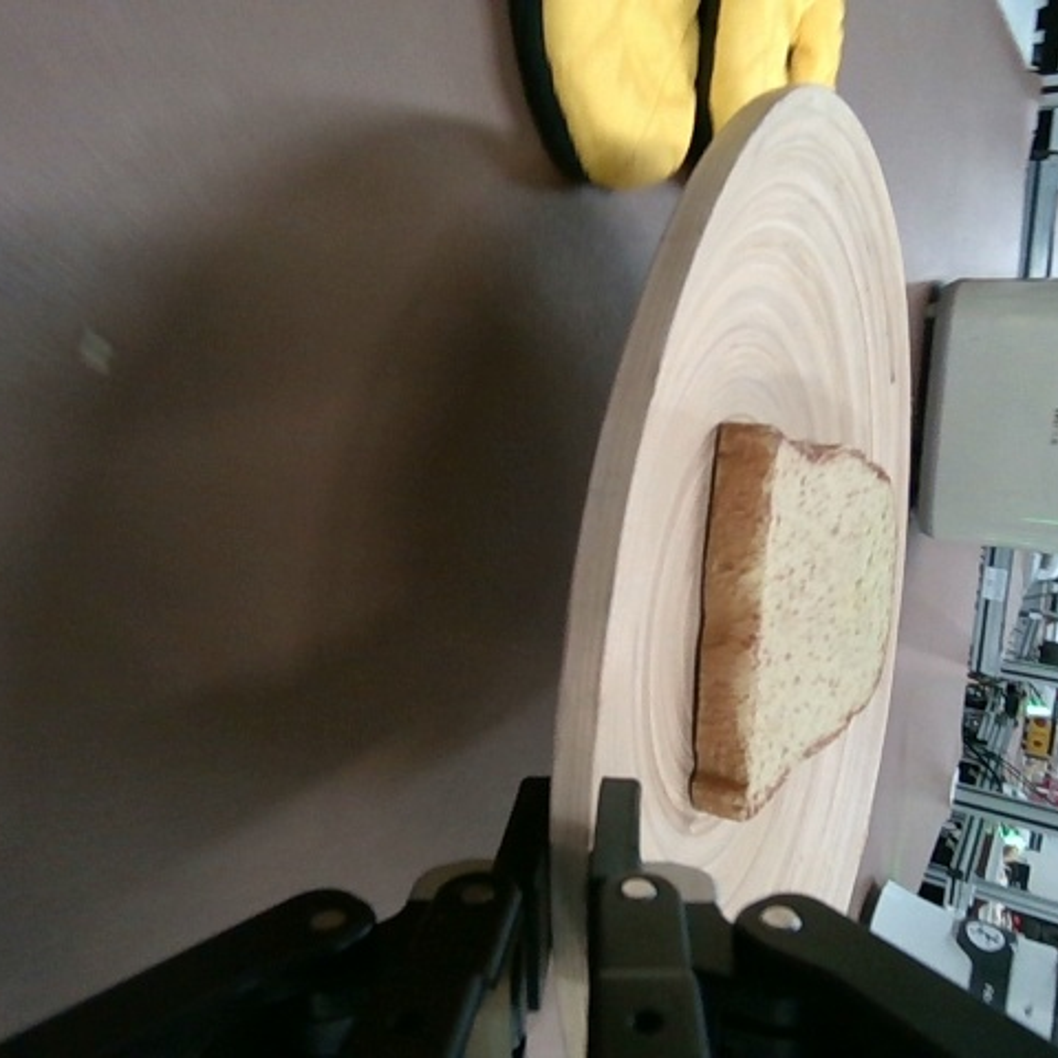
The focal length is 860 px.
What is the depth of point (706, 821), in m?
0.246
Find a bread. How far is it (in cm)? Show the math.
Location: (794, 607)
Edges: (784, 783), (810, 442)
Span in pixels = sqrt((810 - 784)^2 + (783 - 442)^2) = 342 px
Actual span: about 10.3 cm
Depth = focal length * actual span / span in pixels = 860 * 10.3 / 342 = 25.9 cm
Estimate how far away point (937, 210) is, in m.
0.776
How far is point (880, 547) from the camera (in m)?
0.317
